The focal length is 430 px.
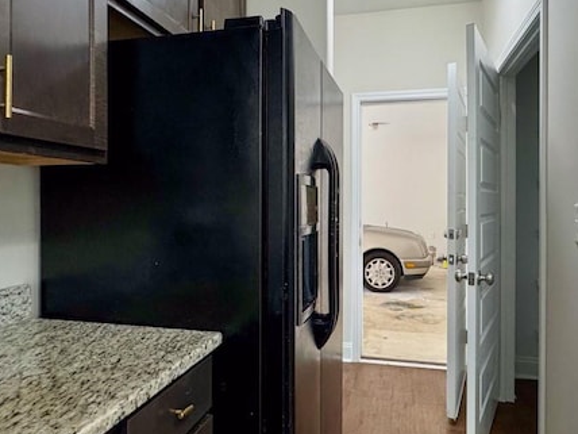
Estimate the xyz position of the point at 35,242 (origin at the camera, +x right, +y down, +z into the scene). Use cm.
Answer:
(-77, 8, 137)

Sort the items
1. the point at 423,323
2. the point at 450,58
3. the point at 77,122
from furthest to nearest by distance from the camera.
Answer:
1. the point at 423,323
2. the point at 450,58
3. the point at 77,122

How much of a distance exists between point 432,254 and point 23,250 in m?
5.87

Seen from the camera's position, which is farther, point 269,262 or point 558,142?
point 558,142

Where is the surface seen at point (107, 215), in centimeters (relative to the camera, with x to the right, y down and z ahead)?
(-51, -1, 125)

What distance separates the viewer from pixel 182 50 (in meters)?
1.18

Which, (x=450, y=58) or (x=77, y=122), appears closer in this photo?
(x=77, y=122)

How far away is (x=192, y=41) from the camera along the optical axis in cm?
118

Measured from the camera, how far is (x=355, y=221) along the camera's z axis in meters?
3.17

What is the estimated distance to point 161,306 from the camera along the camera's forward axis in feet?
4.03

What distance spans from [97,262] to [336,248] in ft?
2.68

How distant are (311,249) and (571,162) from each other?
3.09 feet

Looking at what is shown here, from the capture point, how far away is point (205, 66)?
1.17 meters

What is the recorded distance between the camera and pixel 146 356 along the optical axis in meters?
1.02

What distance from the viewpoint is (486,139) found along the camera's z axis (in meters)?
2.06

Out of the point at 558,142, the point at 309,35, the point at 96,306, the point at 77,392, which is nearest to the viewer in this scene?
the point at 77,392

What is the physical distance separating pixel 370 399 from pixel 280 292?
6.07 feet

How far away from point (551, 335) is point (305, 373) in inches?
40.0

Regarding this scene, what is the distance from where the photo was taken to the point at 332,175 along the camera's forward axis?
1.49 metres

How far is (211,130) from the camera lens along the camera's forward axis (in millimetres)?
1171

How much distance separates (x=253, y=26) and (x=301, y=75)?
19cm

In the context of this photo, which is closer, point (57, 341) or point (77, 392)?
point (77, 392)

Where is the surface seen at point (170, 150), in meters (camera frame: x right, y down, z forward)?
(-0.32, -0.18, 1.20)
